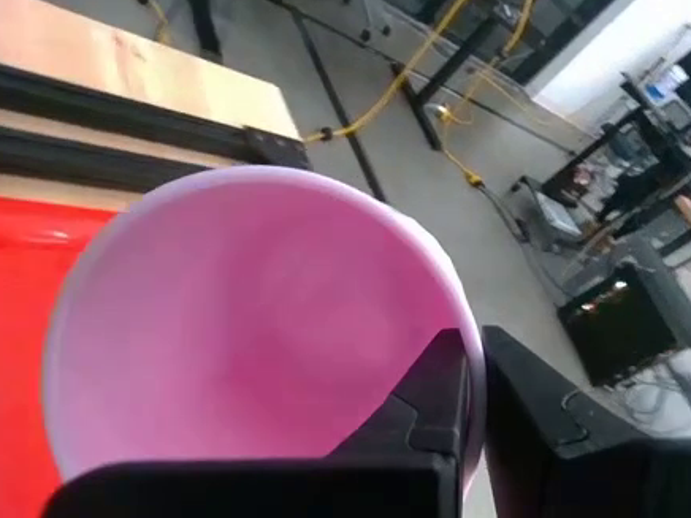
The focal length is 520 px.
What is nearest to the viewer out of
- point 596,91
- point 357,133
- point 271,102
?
point 271,102

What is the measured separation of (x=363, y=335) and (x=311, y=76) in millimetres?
2525

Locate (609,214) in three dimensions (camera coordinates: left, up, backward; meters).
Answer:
(-1.632, 0.275, -2.992)

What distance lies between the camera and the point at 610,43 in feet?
13.402

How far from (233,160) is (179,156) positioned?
0.050 m

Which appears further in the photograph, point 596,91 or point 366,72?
point 596,91

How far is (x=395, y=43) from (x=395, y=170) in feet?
4.398

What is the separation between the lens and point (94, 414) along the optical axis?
0.387ft

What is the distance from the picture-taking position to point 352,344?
147 millimetres

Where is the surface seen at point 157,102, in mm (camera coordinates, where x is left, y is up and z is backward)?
(151, 128, -447)

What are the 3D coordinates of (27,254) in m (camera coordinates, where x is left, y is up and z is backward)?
(0.170, 0.003, -0.305)

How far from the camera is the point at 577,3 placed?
13.474 feet

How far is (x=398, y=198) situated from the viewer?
234.2 cm

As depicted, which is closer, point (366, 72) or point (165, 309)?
point (165, 309)

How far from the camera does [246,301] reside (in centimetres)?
14.2

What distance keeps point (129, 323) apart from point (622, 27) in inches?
193.55

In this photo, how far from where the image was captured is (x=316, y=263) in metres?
0.139

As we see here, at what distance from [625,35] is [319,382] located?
492.1 cm

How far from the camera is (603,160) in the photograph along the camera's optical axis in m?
3.272

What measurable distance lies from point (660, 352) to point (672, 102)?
133.4 centimetres

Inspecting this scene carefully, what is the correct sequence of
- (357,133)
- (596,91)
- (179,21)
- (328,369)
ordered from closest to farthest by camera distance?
(328,369), (179,21), (357,133), (596,91)

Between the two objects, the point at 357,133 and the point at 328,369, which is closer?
the point at 328,369

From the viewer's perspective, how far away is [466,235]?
2.531 m
